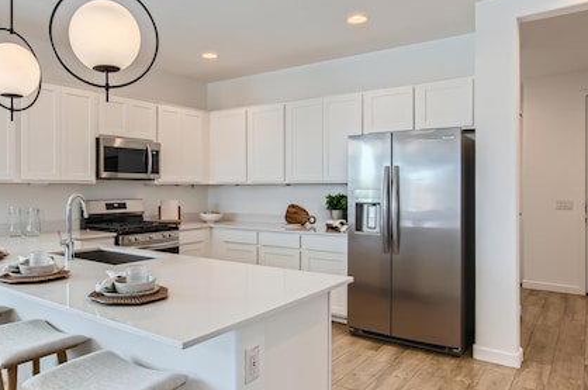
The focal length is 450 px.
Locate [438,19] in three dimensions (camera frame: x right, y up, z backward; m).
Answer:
(1.17, 1.46, -3.77)

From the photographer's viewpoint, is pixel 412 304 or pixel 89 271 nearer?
pixel 89 271

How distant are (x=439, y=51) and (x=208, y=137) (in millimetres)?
2704

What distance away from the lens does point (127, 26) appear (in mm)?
1706

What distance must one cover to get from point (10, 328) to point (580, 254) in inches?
245

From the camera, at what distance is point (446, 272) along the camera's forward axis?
3635 millimetres

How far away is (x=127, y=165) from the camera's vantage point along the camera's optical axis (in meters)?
4.29

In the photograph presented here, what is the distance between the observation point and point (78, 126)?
3.87 metres

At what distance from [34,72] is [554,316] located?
207 inches

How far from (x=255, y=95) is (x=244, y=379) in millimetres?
4347

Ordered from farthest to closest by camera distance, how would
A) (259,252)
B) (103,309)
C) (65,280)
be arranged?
1. (259,252)
2. (65,280)
3. (103,309)

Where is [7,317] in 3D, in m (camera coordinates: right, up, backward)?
(-1.67, -0.72, -2.47)

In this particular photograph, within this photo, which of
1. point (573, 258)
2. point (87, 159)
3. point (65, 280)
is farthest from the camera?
point (573, 258)

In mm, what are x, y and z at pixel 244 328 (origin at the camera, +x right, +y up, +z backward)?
(-186, -477, -1624)

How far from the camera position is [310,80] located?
16.8 ft

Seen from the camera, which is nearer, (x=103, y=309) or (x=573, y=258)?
(x=103, y=309)

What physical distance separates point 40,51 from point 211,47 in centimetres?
163

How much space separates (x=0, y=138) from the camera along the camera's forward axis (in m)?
3.28

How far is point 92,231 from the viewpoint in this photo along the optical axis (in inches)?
160

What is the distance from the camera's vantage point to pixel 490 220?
352 centimetres

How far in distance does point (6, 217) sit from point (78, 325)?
84.8 inches

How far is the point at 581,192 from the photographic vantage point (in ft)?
19.4

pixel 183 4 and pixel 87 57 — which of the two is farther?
pixel 183 4
